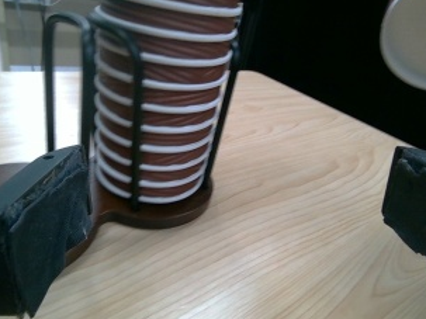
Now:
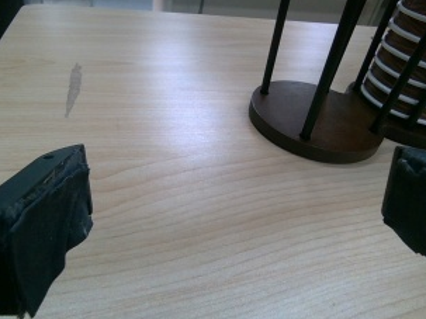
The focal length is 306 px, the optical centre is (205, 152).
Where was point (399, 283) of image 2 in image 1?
out of view
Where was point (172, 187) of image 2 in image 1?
out of view
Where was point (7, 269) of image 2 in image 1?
on the gripper
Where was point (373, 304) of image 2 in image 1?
out of view
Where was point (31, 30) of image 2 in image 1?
out of view
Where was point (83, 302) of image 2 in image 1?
out of view
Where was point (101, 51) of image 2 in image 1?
out of view
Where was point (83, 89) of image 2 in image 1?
out of view
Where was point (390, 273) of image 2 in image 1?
out of view
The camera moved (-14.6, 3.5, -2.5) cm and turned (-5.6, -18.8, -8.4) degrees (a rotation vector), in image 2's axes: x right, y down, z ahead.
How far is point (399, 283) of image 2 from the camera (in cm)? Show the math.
Same point in image 1: out of view, so can't triangulate
Depth ≈ 14.7 cm
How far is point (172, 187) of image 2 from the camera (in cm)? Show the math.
Same point in image 1: out of view, so can't triangulate
Depth ≈ 17.7 cm
